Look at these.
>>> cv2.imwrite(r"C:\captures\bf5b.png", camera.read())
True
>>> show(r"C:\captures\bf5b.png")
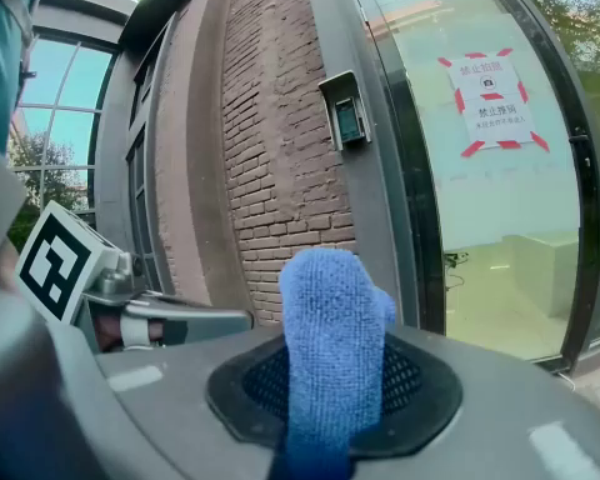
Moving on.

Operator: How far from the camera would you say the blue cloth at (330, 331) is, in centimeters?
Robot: 6.6 cm.
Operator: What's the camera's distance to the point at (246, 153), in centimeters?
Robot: 102.9 cm.
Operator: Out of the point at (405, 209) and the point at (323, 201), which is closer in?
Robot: The point at (405, 209).
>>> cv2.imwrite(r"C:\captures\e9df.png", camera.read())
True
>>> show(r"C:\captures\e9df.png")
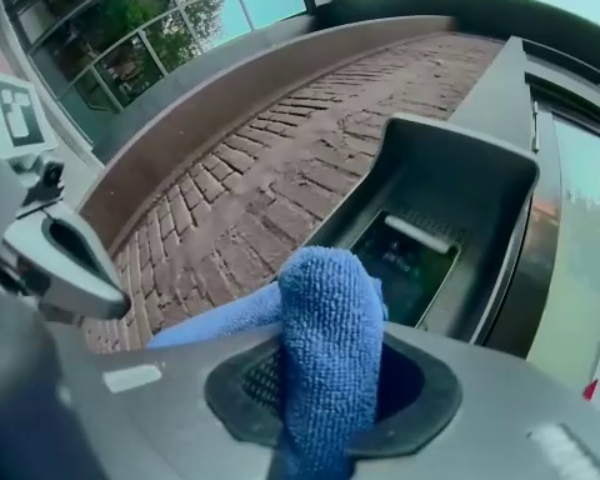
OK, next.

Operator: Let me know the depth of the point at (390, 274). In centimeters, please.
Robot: 12.1 cm.
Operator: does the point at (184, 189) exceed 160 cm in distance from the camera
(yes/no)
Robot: No.
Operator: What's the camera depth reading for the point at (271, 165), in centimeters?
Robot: 50.8 cm.
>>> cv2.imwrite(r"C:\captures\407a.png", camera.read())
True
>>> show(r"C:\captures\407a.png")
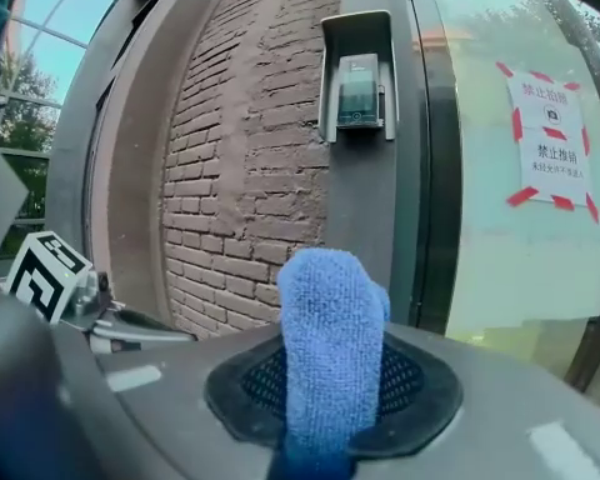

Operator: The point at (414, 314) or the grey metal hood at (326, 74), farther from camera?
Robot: The point at (414, 314).
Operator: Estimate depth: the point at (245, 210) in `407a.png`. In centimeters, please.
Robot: 57.0 cm.
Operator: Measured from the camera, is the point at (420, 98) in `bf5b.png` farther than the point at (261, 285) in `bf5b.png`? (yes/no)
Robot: No.
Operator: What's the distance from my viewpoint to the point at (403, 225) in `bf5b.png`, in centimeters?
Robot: 66.6 cm.
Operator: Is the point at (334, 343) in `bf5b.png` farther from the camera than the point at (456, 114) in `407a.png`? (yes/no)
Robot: No.
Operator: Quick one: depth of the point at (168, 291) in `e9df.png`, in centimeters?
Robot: 43.3 cm.
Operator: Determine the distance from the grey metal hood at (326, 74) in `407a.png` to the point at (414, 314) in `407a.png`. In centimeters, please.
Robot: 60.9 cm.
